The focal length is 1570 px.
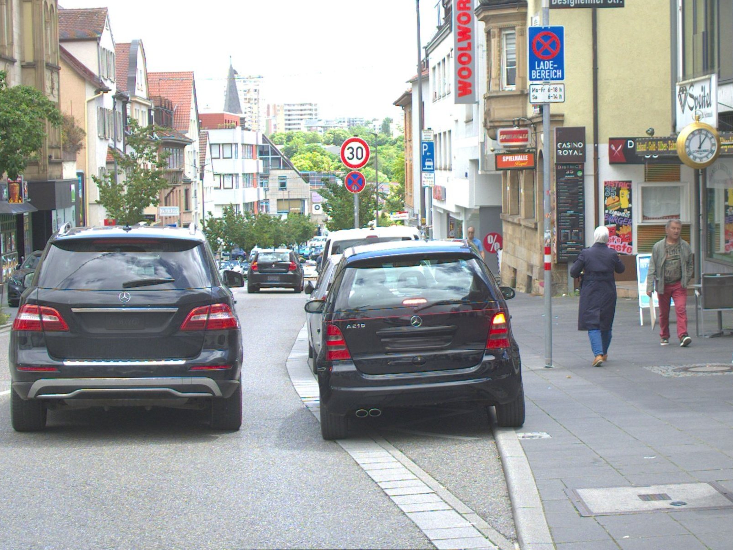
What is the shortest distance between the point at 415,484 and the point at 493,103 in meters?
37.6

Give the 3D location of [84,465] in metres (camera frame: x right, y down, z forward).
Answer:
(-2.00, 1.35, 11.14)

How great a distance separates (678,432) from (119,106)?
66.0 m

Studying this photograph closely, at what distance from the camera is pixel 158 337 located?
39.7 ft

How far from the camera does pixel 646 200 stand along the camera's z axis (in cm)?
3563

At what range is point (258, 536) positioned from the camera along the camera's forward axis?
8.45m

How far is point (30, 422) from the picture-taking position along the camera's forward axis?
12.5m

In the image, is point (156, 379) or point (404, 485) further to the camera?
point (156, 379)

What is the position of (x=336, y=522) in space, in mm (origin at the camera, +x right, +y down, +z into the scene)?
(-168, 1399, 8954)

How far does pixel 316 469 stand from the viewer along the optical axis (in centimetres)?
1115

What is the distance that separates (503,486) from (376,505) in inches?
39.9

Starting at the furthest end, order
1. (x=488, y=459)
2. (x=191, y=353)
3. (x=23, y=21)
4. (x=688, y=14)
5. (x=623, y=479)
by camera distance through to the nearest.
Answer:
(x=23, y=21)
(x=688, y=14)
(x=191, y=353)
(x=488, y=459)
(x=623, y=479)

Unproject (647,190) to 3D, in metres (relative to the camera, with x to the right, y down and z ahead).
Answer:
(6.36, -1.91, 35.64)

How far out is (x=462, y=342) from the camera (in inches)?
489

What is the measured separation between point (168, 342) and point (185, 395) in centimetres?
46

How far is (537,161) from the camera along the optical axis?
3728 centimetres

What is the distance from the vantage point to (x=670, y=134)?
3556 cm

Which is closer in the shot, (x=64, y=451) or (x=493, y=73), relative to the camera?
(x=64, y=451)

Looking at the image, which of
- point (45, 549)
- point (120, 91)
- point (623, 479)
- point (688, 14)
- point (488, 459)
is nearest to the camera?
point (45, 549)

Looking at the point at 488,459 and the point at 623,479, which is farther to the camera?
the point at 488,459

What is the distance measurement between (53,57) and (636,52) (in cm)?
2625

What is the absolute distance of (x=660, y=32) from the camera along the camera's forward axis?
35.4m

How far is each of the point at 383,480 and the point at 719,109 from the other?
1894 centimetres
